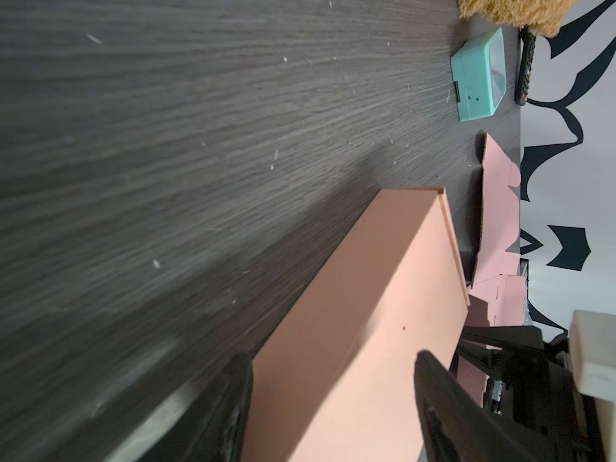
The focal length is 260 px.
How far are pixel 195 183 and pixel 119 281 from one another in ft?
0.12

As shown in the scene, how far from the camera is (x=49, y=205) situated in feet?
0.25

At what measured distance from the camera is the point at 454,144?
9.69 inches

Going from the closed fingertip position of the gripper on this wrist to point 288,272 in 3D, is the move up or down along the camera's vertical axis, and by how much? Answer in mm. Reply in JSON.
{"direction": "up", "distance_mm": 29}

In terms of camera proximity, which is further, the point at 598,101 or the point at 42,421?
the point at 598,101

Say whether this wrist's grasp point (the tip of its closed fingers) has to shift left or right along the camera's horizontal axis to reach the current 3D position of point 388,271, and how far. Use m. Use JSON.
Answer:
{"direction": "right", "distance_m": 0.030}

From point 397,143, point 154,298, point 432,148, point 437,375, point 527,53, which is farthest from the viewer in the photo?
point 527,53

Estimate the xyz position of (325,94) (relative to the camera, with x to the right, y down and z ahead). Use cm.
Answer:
(0.9, -6.6, 13.1)

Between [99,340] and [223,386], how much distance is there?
3.9 cm

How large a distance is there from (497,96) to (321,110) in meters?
0.21

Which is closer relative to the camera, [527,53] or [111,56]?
[111,56]

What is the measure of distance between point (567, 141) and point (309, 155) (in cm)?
59.5

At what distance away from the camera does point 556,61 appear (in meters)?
0.41

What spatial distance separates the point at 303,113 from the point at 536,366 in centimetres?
24.3

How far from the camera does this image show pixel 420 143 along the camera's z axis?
20.0 centimetres

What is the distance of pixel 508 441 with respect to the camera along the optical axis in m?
0.05

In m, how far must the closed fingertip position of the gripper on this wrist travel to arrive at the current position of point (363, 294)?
0.03

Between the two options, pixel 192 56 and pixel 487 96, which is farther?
pixel 487 96

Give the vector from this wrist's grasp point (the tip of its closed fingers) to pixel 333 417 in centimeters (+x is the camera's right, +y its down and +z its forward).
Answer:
(0.2, 1.6, 0.0)

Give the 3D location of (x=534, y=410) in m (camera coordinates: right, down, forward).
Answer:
(0.161, 0.119, 0.174)

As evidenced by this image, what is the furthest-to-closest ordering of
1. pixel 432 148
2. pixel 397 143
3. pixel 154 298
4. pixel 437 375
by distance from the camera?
pixel 432 148, pixel 397 143, pixel 154 298, pixel 437 375

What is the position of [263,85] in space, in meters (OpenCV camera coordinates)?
(-0.018, -0.058, 0.109)

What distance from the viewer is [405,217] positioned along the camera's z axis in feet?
0.46

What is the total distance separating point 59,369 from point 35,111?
65 mm

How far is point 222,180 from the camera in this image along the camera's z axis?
103 millimetres

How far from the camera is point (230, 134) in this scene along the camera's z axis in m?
0.10

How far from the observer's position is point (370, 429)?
4.40 inches
